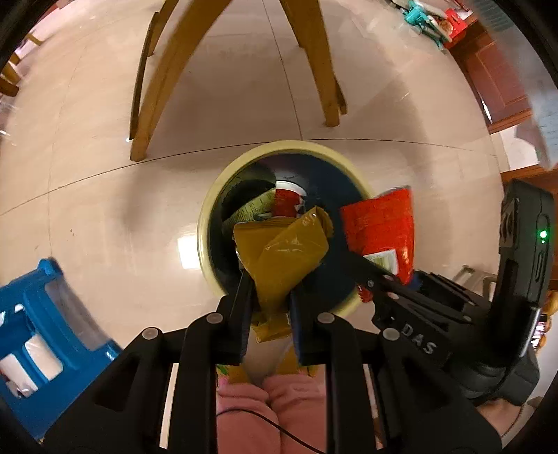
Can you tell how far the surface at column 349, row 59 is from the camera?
That's 0.595 meters.
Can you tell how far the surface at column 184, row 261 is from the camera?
That's 0.469 meters.
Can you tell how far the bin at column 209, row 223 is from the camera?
That's 0.244 meters.
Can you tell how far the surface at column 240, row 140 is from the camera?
That's 0.506 meters.
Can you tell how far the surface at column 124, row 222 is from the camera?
That's 0.442 meters.
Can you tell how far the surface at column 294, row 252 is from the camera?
That's 0.103 meters.
